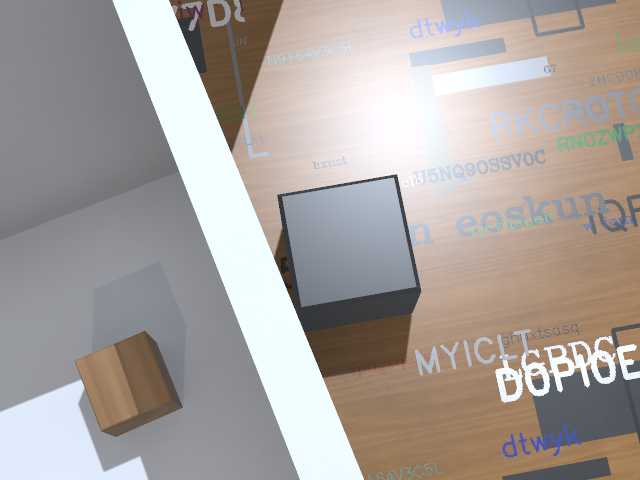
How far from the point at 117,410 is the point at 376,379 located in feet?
0.31

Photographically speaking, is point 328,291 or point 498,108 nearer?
point 328,291

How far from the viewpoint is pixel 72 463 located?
369mm

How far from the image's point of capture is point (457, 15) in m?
0.42

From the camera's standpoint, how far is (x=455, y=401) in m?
0.38

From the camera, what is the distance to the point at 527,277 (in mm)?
388

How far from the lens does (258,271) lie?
0.21 metres

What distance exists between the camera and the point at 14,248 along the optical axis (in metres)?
0.39

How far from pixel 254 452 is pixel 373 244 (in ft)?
0.29

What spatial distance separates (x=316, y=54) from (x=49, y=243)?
12.7 centimetres

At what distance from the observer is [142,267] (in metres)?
0.39

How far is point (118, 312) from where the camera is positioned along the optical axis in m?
0.38

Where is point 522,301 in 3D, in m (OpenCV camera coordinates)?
(0.075, 0.023, 0.385)

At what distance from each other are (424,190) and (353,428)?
0.09m

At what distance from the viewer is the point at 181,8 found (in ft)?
1.37

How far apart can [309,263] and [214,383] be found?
63 mm

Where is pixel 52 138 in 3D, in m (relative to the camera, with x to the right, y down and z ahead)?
(-0.084, -0.032, 0.327)

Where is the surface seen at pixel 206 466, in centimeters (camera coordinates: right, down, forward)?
(-4.0, 8.0, 36.8)

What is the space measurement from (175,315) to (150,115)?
0.08m

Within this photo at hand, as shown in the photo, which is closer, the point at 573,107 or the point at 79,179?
the point at 79,179
